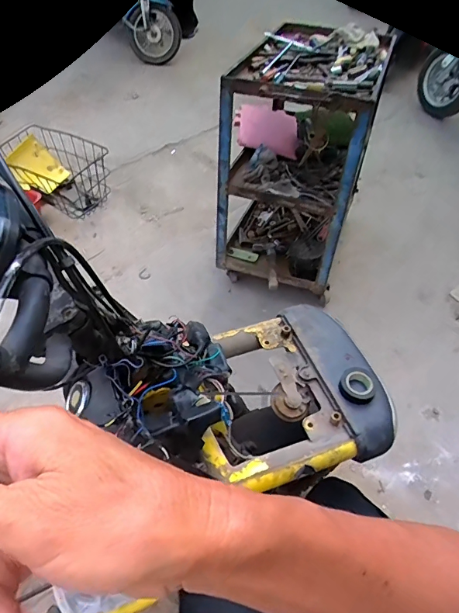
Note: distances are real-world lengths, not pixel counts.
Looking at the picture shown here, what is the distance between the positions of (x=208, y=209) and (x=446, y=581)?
1638 mm

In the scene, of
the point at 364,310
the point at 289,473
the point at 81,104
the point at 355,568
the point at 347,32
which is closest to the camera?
the point at 355,568

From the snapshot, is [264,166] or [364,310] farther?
[364,310]

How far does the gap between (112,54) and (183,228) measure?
3.153 ft

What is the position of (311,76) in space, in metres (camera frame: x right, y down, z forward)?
(0.204, -0.572, 1.080)

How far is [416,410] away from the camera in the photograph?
1270 mm

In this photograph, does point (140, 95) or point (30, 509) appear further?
point (140, 95)

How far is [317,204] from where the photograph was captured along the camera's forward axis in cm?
124.2

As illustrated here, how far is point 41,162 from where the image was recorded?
5.647ft

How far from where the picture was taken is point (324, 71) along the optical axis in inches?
42.57

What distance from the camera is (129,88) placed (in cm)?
205.0

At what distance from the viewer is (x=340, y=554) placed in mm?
218

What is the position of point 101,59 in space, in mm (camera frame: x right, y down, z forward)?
(-598, -1151, 2022)

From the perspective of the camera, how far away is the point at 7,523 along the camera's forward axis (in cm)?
16.2

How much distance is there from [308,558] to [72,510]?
4.53 inches

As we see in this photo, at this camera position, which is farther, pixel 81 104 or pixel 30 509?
pixel 81 104

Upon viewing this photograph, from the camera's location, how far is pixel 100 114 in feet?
6.649

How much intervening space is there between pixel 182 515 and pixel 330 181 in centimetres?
129.7

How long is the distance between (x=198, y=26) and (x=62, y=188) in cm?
138.4

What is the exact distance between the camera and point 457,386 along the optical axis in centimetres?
131.5

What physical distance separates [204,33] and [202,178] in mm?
1231

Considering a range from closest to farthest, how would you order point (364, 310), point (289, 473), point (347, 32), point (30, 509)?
point (30, 509)
point (289, 473)
point (347, 32)
point (364, 310)

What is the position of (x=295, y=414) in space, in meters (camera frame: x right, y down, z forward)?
(0.101, 0.166, 0.667)
